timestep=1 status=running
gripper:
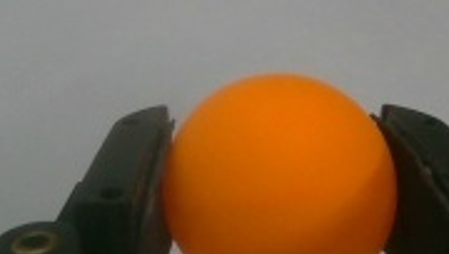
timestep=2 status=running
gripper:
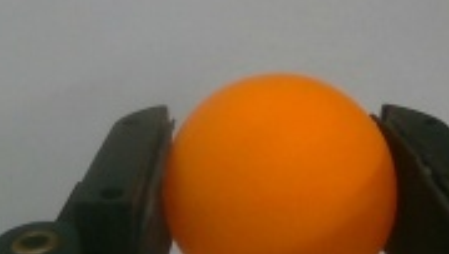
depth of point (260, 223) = 7.1 centimeters.
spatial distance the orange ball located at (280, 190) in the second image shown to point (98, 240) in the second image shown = 2.4 centimeters.
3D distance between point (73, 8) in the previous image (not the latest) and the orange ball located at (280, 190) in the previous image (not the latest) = 16.6 centimeters.
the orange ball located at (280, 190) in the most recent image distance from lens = 7.0 centimeters.
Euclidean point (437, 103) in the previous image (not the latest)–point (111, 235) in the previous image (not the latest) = 20.1 centimeters.
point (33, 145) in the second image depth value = 19.1 centimeters.
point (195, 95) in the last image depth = 22.1 centimeters.
